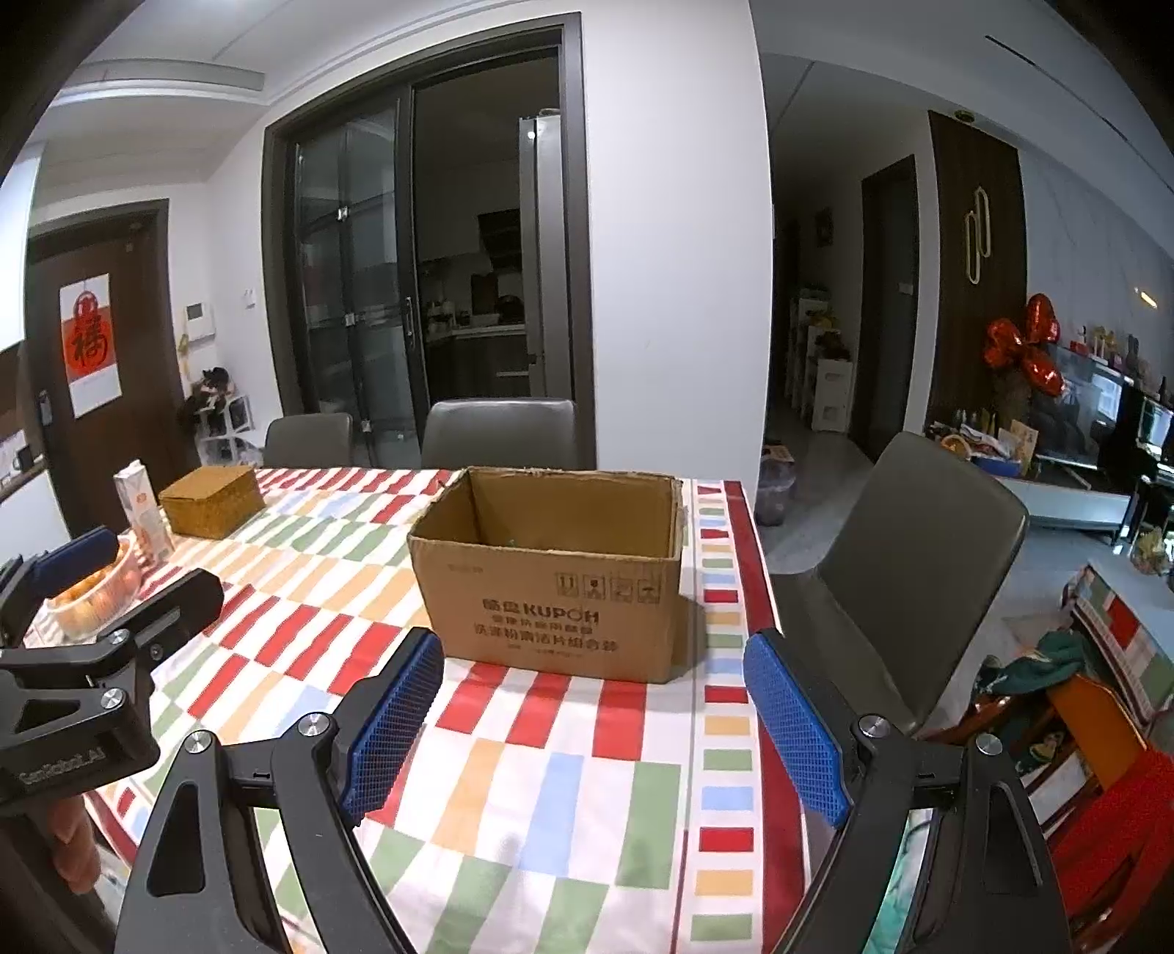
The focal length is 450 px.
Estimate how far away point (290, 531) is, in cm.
67.0
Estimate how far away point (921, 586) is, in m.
0.575
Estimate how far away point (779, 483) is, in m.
1.952
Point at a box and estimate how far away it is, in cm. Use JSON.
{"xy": [556, 571], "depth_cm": 34.4}
